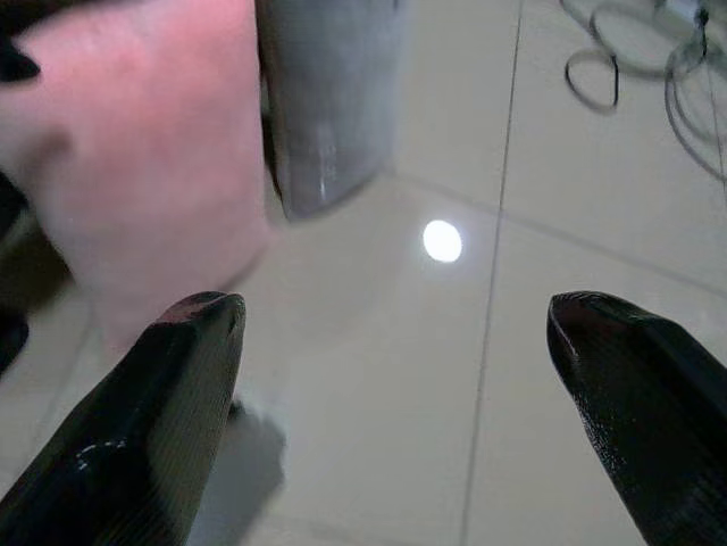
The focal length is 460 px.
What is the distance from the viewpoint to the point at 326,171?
0.655 meters

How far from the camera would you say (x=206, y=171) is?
1.420 ft

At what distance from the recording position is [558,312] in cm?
10.0

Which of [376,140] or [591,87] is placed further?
[591,87]

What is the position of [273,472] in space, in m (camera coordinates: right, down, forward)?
(-0.111, 0.255, 0.584)

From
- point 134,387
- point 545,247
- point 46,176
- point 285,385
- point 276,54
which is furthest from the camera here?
point 545,247

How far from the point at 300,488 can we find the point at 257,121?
447 mm

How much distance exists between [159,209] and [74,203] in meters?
0.069

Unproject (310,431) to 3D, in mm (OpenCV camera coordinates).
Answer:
(-67, 215, 616)

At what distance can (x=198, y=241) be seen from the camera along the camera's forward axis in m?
0.487

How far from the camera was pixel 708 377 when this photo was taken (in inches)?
2.57

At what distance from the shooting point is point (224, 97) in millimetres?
407

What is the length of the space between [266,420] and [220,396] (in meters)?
0.554

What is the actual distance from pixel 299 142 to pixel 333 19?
7.33 inches

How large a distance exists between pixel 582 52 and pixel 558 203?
40.4 cm

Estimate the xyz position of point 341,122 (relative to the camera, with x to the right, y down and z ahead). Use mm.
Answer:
(-25, -187, 588)

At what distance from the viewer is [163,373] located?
0.216 feet

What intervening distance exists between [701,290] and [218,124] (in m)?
0.907

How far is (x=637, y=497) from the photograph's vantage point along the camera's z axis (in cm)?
7.4

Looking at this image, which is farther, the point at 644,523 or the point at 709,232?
the point at 709,232

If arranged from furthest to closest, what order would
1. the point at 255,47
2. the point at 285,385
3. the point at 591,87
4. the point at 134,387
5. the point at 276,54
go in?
the point at 591,87 > the point at 285,385 > the point at 276,54 > the point at 255,47 > the point at 134,387

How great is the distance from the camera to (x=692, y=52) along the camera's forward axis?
111.8 cm

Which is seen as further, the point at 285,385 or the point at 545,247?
the point at 545,247
